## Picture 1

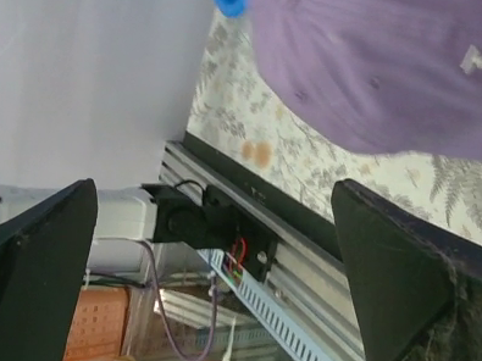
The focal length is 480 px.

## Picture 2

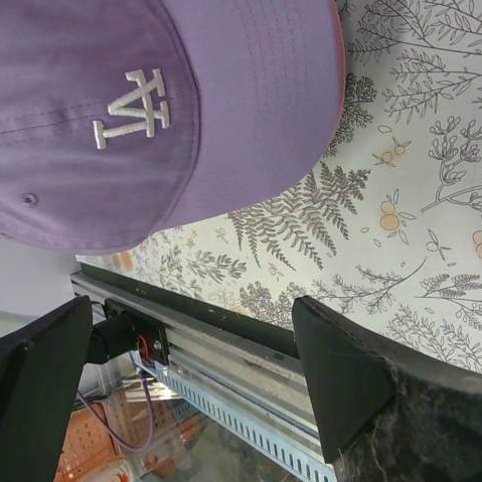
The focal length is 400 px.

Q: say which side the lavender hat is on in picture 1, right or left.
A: right
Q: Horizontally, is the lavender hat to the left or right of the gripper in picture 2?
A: left
